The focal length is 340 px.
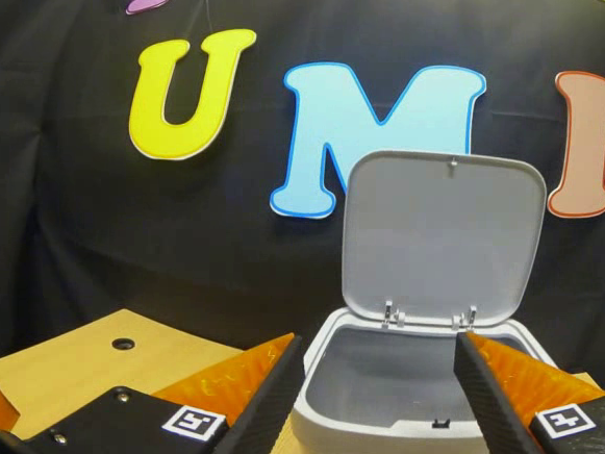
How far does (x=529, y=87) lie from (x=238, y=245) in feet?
1.956

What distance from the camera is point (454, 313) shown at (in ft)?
1.014

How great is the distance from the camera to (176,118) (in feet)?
1.916

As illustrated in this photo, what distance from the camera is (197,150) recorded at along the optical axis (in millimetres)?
570

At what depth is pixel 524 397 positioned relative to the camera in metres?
0.076

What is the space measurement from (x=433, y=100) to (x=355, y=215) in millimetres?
286

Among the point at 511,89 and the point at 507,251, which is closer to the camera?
the point at 507,251

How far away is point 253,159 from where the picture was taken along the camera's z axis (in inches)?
22.05

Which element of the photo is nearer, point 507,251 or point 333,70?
point 507,251

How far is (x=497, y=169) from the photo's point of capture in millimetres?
249

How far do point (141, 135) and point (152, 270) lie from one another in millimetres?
320

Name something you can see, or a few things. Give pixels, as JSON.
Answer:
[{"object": "grey desktop bin", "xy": [385, 427]}]

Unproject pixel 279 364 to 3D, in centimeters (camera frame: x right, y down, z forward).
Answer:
(-1.2, 6.5, 12.8)

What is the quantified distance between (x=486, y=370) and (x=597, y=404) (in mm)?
50

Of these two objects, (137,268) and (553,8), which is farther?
(137,268)

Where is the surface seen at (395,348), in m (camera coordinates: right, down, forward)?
(0.094, 0.153, 0.329)

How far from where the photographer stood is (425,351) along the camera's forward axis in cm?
32.0

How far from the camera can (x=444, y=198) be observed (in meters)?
0.274
